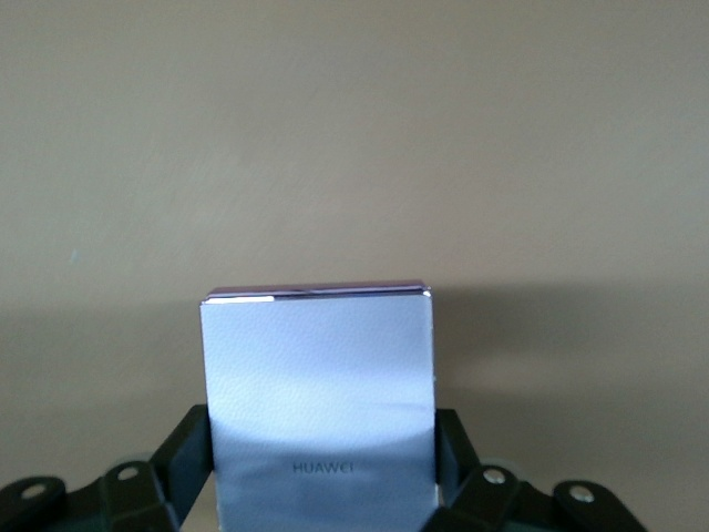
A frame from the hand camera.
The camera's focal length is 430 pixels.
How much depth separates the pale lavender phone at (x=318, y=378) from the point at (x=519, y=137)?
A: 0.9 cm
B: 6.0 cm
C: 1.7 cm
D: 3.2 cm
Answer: B
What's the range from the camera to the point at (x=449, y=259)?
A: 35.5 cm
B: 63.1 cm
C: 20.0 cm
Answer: C
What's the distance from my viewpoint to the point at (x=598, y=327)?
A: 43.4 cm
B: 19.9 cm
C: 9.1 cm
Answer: B
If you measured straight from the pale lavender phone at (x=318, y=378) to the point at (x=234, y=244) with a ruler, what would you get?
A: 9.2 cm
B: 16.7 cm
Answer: A
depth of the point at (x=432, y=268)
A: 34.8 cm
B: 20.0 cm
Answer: B
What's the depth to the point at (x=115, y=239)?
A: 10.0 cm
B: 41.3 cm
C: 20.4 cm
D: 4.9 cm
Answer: C
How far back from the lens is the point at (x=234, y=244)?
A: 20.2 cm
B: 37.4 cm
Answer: A
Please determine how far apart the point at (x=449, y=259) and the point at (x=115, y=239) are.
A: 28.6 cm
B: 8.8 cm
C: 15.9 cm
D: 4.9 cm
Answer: C
